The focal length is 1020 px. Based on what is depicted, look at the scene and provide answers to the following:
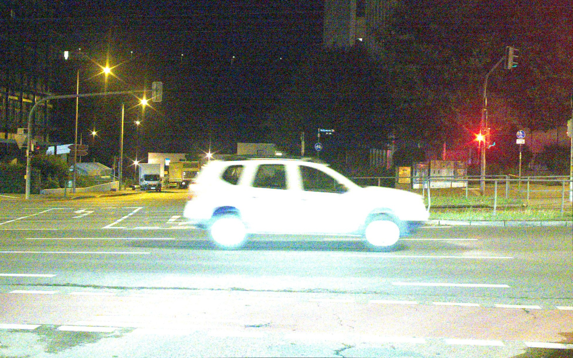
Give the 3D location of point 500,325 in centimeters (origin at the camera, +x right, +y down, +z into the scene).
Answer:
(218, 150, 1031)

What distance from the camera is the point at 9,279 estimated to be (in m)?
13.2

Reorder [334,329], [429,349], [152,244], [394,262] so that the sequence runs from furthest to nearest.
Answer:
[152,244]
[394,262]
[334,329]
[429,349]

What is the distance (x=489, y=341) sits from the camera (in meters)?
9.36

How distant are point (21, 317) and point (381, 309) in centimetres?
382

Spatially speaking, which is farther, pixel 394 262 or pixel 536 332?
pixel 394 262

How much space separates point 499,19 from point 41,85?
36.8 metres

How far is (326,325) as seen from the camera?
9.94 m

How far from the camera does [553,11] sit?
2073 inches

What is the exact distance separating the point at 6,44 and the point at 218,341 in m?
61.6

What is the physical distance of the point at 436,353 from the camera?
28.4 ft

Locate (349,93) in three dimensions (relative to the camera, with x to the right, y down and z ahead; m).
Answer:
(3.67, -4.63, 57.92)

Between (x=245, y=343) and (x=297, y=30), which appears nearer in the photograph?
(x=245, y=343)

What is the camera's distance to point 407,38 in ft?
207

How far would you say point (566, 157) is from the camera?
60.3 metres

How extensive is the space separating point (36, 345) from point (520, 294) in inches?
256

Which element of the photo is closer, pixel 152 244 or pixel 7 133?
pixel 152 244

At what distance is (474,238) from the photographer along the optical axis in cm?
2053

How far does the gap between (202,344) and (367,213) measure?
9.36m

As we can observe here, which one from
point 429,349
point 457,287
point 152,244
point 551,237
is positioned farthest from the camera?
point 551,237

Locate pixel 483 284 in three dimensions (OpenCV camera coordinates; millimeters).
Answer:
(2660, 1446, 13692)

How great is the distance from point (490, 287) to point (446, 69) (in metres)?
41.7

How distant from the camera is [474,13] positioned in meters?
52.2
